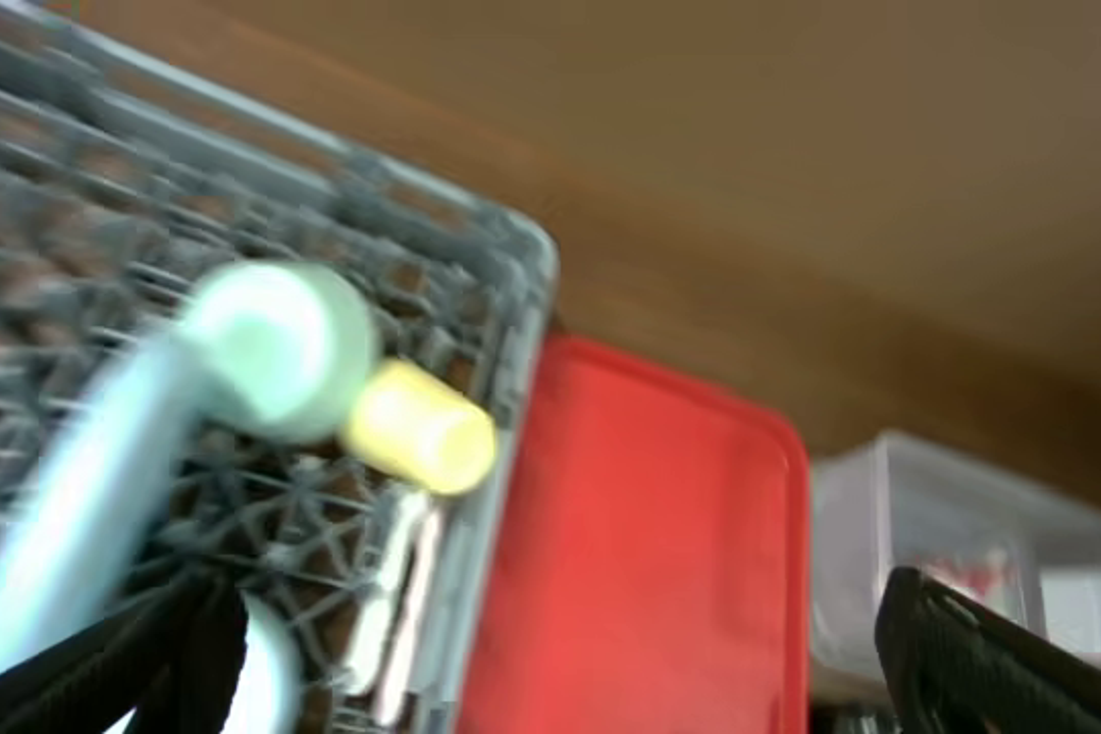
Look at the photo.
Question: For the shortest reach from an image edge to the mint-green bowl seen at <276, 347>, should the arm enter from the right or left edge?
Answer: left

Question: Which side should I shove the mint-green bowl seen at <276, 347> from, left or right, so it slides out of the frame across the closer side edge?
Answer: right

